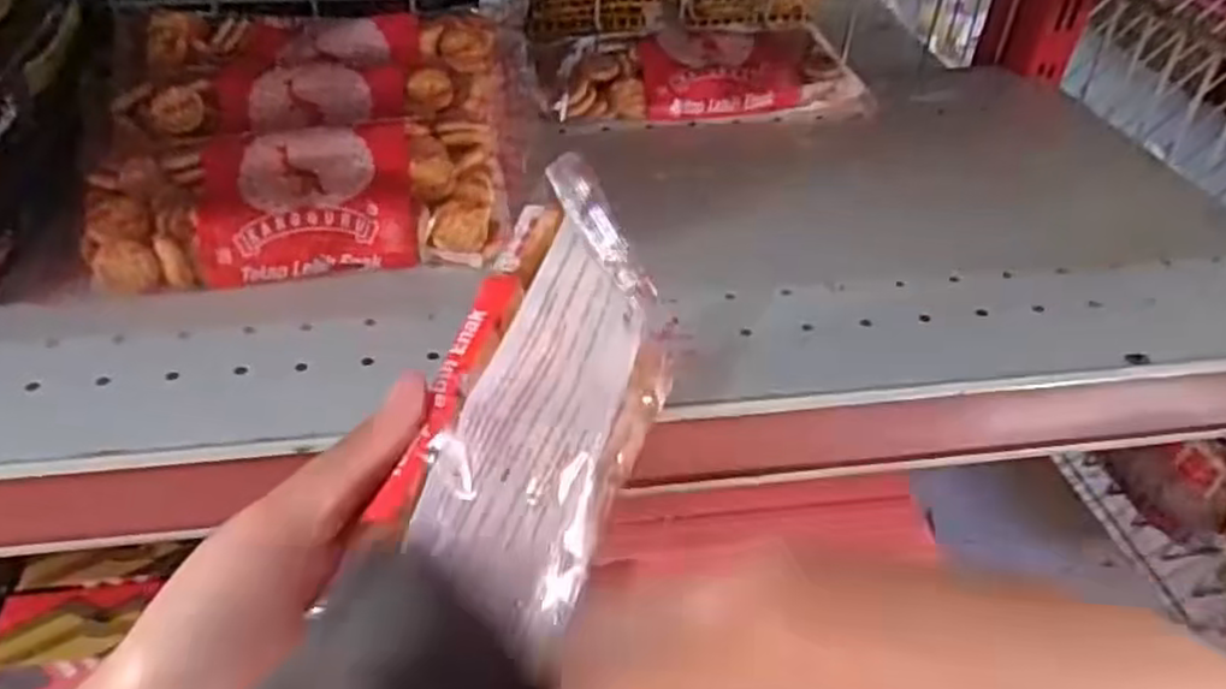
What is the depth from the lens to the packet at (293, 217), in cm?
37.7
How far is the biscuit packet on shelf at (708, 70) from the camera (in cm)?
50.4
